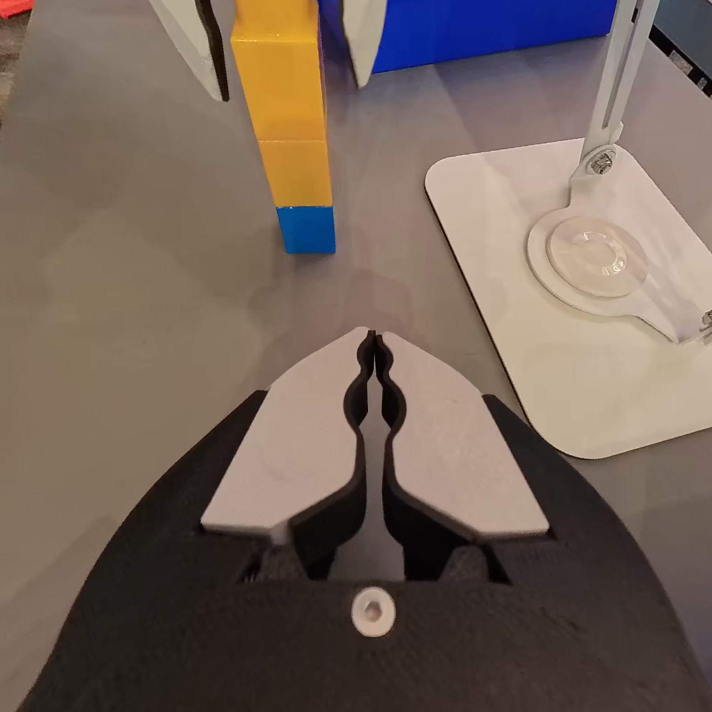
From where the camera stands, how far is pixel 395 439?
82mm

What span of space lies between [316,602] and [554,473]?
52mm

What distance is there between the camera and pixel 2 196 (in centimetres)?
25.6

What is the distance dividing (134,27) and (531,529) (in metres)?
0.494

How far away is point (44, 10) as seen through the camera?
357mm

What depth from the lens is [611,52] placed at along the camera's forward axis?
0.597 ft

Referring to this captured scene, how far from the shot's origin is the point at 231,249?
23.8 cm

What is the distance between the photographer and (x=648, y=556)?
6.37 inches

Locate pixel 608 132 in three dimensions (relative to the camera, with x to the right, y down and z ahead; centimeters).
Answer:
(16.2, -14.3, 22.6)

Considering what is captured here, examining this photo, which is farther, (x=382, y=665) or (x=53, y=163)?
(x=53, y=163)

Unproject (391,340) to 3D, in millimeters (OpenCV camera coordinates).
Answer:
(12, -5, 118)

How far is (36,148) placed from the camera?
0.908 ft

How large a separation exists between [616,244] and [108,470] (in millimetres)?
314

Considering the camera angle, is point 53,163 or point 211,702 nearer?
point 211,702

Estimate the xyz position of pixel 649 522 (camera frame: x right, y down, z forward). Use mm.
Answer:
(141, 79, 168)

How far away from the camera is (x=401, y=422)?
3.42 inches

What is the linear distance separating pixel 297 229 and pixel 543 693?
0.713 feet

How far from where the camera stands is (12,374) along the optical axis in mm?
202

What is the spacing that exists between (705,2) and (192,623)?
2.223 ft

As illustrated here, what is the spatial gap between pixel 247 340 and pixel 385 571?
0.137m
